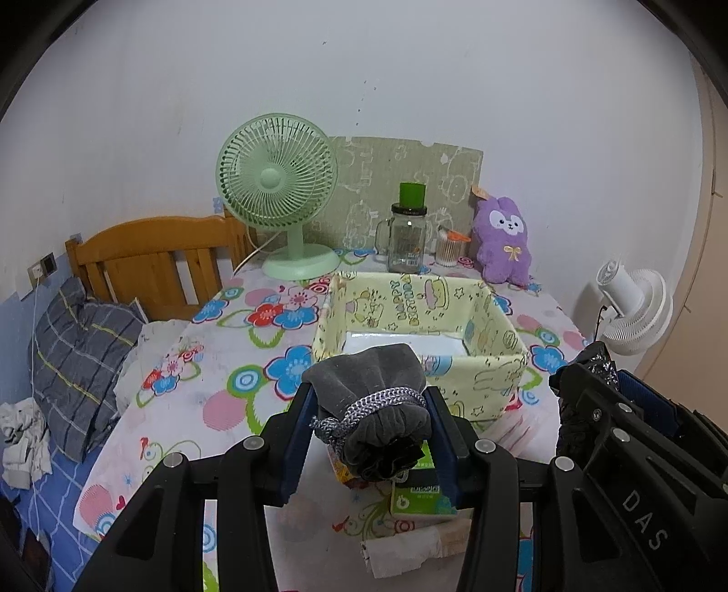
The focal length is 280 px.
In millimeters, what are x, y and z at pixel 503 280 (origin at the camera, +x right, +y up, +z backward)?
(297, 82, -558)

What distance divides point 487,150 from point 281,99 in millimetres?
503

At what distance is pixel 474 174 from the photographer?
57.5 centimetres

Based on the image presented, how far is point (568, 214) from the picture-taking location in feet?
1.97

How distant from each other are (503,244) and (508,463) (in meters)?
0.57

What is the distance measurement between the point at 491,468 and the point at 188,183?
83.9 centimetres

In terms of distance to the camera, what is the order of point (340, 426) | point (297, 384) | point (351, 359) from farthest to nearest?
1. point (297, 384)
2. point (351, 359)
3. point (340, 426)

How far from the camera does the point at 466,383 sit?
23.2cm

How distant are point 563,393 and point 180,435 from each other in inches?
13.42

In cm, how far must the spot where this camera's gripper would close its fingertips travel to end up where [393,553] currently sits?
13.9

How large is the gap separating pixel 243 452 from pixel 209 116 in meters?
0.78

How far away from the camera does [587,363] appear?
0.373 feet

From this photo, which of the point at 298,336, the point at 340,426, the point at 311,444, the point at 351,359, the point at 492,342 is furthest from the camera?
the point at 298,336

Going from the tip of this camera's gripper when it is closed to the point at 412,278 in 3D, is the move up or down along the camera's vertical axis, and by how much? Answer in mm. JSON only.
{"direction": "up", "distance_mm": 84}

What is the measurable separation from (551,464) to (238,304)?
0.49m

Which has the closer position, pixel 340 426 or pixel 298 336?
pixel 340 426

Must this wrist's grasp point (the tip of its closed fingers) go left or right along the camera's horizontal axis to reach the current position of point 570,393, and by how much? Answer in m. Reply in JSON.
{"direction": "right", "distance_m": 0.100}

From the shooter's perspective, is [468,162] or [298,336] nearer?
[298,336]

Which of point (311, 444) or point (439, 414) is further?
point (311, 444)

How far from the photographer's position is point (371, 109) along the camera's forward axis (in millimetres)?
503

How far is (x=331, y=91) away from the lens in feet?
1.57

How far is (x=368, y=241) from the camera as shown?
684 mm

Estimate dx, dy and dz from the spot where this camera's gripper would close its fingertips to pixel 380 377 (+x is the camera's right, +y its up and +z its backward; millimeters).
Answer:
(6, 11, 20)

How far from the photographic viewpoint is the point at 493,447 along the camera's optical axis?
74mm

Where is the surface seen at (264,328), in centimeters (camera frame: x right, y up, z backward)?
(-15.6, -1.5, -40.6)

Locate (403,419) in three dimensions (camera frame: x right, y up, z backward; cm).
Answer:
(1.3, -3.6, -9.5)

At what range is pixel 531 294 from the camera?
1.742 ft
